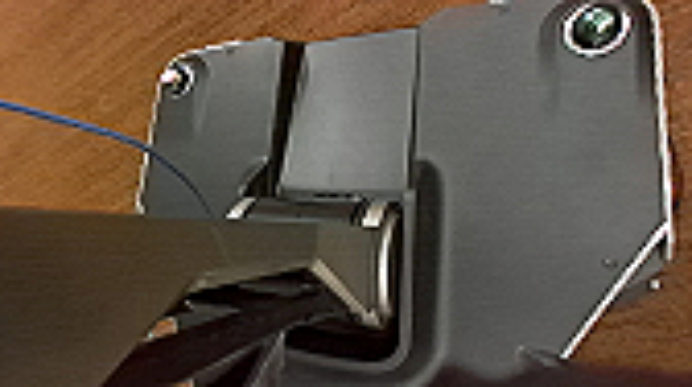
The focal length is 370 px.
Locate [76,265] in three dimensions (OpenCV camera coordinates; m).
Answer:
(-0.086, 0.023, 0.118)

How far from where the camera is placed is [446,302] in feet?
1.214

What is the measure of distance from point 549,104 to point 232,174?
0.387 meters

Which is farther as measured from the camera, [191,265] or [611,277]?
[611,277]

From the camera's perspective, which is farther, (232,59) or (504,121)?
(232,59)

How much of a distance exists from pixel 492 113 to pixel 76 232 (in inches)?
14.58

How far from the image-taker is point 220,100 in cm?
53.7

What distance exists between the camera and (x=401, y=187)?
426mm

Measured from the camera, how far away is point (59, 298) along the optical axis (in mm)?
111

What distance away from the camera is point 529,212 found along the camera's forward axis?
1.179ft

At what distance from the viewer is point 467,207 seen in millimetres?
374

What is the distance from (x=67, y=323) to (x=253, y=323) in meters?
0.101

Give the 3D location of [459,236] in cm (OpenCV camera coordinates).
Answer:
(11.3, 4.3, 37.2)

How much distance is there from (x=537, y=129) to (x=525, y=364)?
22.5cm

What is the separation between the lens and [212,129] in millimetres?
533

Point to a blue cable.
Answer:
[92,129]

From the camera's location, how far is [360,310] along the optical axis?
317 mm

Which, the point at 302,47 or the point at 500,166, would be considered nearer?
the point at 500,166
